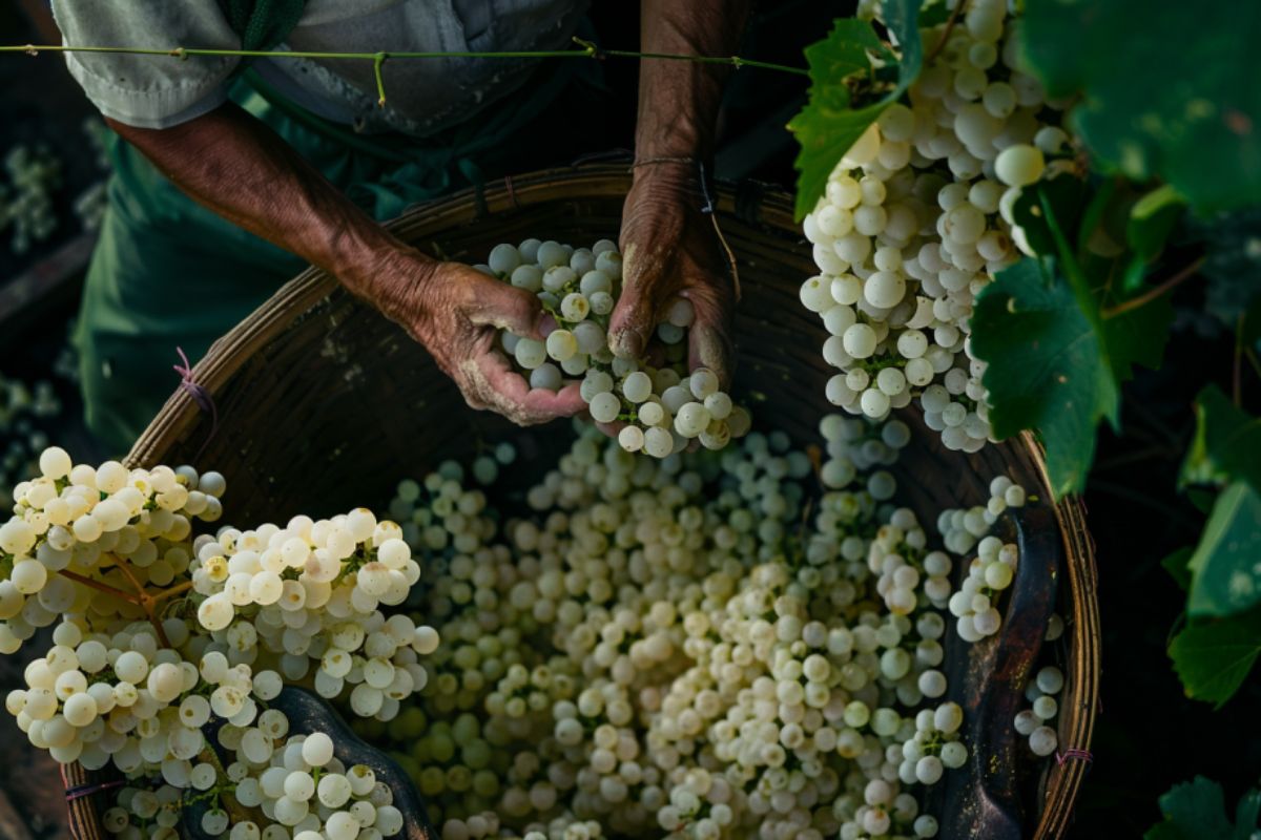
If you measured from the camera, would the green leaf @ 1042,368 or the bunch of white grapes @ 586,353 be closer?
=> It's the green leaf.
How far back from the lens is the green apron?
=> It's 1.401 meters away.
